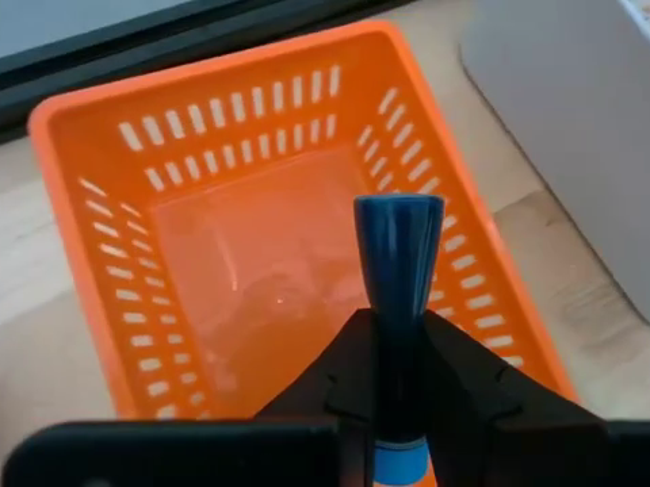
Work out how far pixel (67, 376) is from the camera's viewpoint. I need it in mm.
158 millimeters
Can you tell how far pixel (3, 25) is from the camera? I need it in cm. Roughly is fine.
18 centimeters
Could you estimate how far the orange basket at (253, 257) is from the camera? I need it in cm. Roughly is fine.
17 centimeters
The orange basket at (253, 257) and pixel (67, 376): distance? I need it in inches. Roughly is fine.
3 inches
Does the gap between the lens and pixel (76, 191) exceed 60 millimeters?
Yes
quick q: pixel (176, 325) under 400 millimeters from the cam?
Yes
